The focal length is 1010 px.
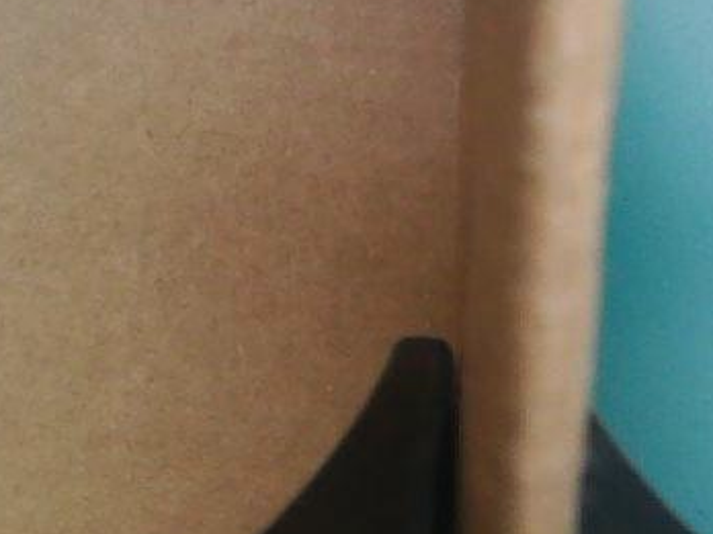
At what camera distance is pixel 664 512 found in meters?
0.084

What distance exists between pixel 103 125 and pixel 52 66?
0.011m

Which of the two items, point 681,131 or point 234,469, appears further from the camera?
point 681,131

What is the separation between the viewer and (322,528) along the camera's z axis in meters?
0.082

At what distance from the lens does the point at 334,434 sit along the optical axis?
15.9cm

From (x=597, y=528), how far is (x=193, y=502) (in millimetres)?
95

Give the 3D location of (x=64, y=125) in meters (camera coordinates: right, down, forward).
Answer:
(-0.042, -0.021, 0.151)

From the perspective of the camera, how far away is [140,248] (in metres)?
0.154

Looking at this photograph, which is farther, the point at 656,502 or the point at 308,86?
the point at 308,86

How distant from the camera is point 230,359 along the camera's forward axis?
157 mm

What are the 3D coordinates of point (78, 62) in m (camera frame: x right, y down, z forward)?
(-0.040, -0.030, 0.149)

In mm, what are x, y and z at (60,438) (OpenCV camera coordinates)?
(-44, 25, 164)

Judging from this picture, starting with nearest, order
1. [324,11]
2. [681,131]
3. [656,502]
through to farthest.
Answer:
[656,502] < [324,11] < [681,131]

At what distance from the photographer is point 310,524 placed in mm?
83

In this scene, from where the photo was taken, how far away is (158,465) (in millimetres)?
163

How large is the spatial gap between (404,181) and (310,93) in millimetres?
19

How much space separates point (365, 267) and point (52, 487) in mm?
60

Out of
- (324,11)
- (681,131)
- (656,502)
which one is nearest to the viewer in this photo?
(656,502)

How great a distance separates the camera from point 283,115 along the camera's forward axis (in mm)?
148

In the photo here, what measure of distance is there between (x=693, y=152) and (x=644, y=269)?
2.7 cm

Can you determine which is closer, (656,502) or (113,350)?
(656,502)

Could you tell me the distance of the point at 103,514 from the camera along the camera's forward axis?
0.166 meters
